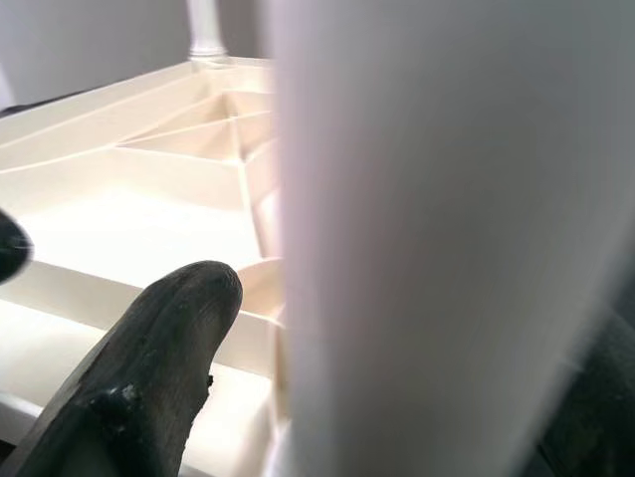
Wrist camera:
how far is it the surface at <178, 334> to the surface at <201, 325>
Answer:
11 millimeters
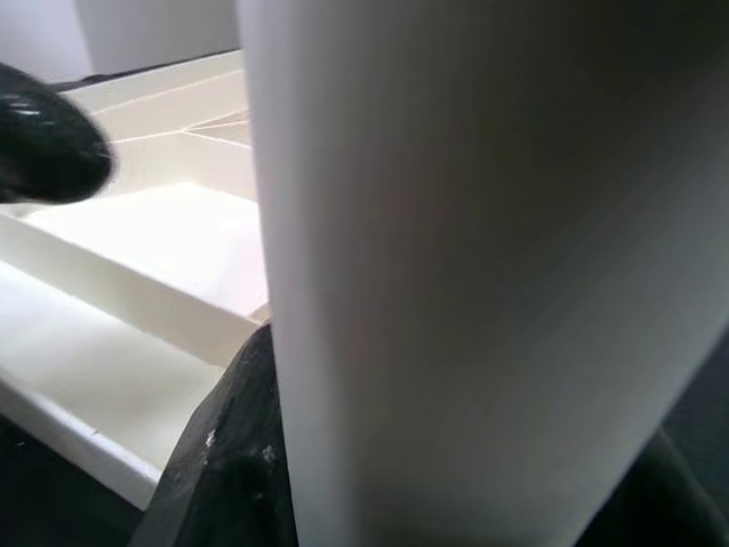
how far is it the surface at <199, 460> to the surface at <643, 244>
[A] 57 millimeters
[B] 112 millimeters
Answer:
A
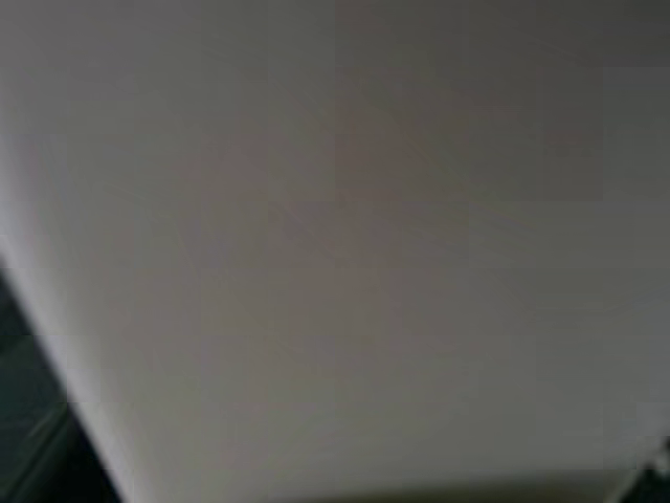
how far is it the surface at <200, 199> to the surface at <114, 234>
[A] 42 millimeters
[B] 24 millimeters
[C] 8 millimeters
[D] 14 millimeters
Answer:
B
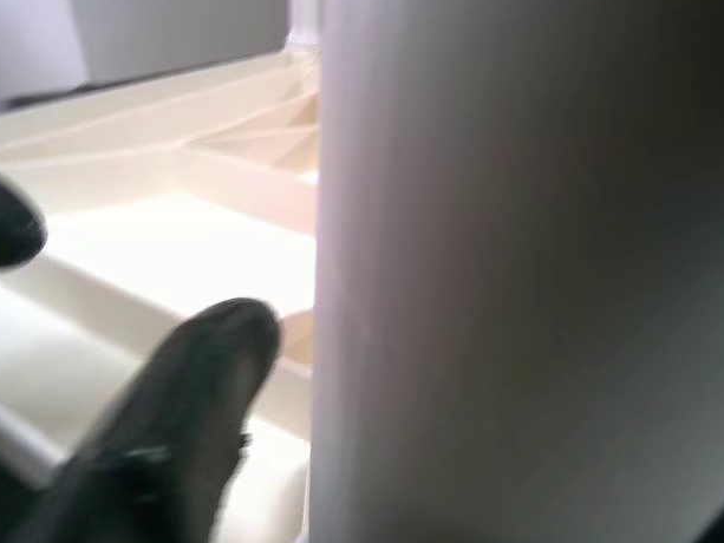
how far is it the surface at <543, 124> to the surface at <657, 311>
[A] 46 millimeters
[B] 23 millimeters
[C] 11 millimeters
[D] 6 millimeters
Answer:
B
